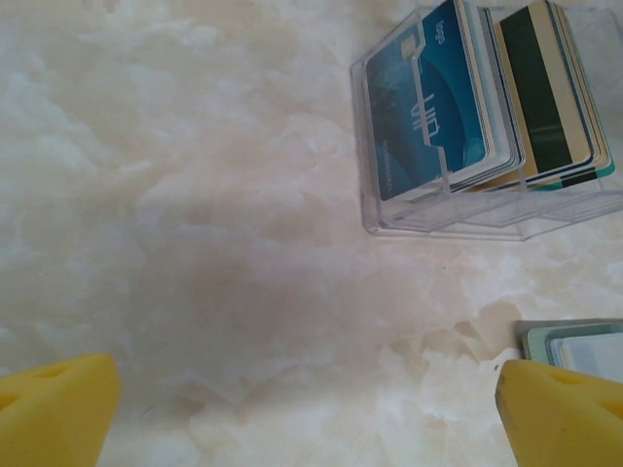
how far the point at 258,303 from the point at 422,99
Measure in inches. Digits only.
4.8
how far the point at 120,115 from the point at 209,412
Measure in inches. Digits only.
5.6
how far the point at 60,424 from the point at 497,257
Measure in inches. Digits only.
8.0
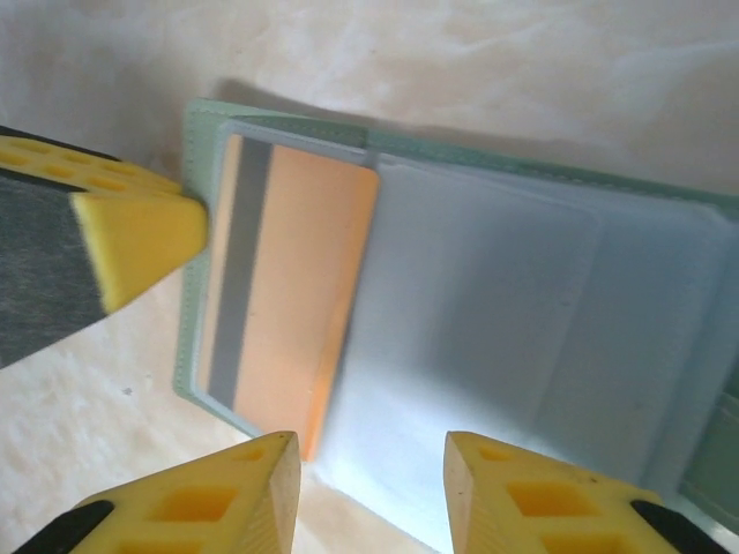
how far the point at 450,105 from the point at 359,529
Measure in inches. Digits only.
5.1
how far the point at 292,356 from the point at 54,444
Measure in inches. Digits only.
7.2
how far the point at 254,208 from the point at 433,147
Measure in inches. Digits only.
2.3
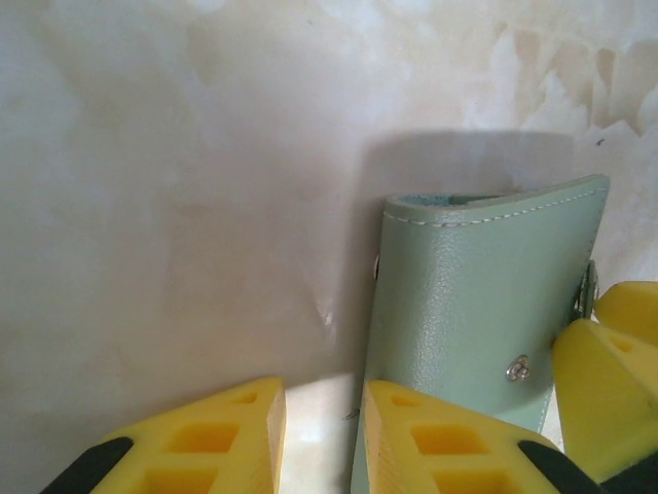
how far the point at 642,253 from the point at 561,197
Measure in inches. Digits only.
4.5
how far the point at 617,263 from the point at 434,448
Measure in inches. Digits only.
5.5
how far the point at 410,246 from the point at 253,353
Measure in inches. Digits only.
1.6
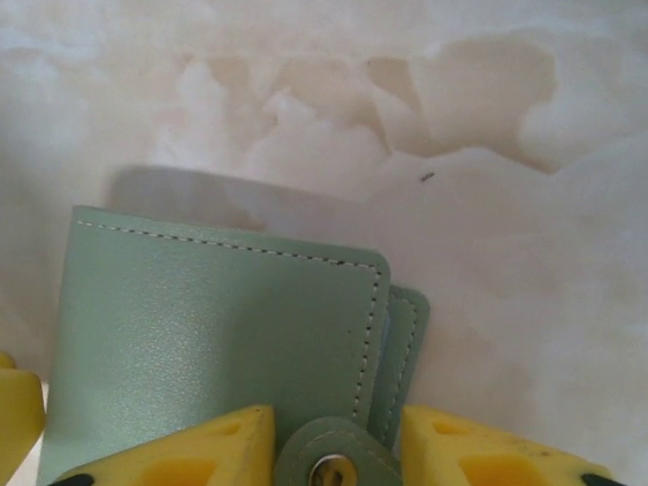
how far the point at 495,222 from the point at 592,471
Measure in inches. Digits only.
2.0
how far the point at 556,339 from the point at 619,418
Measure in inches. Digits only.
0.9
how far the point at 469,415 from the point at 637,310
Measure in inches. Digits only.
1.7
